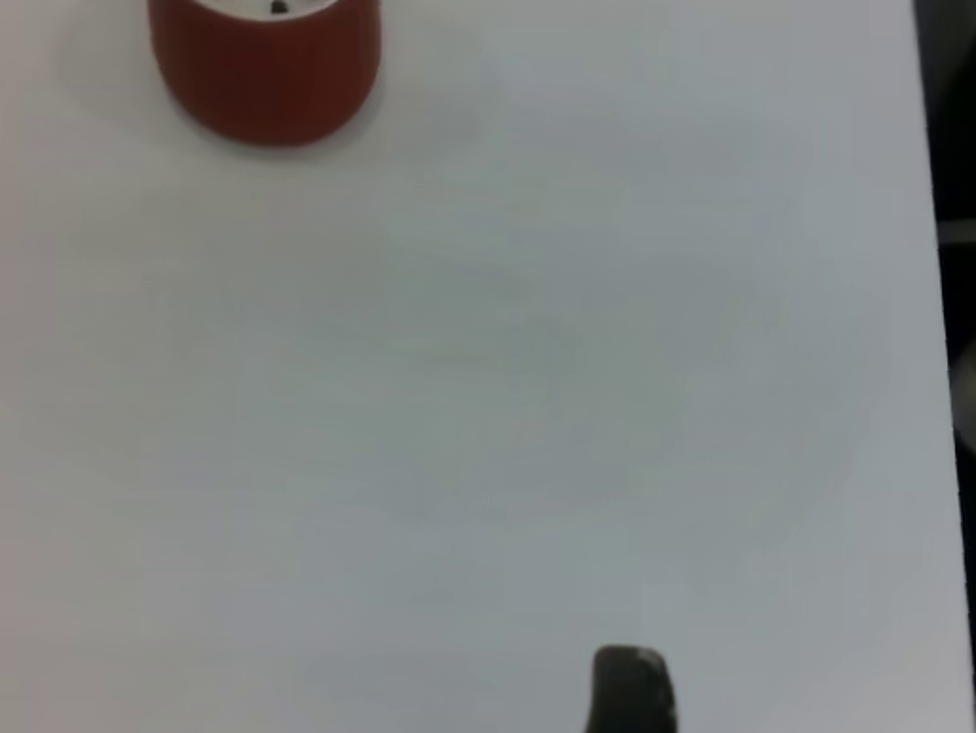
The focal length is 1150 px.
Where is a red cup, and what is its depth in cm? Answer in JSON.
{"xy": [266, 31], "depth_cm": 43.4}
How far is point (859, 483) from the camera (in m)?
0.497
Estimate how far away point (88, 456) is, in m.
0.452
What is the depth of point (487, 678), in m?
0.448
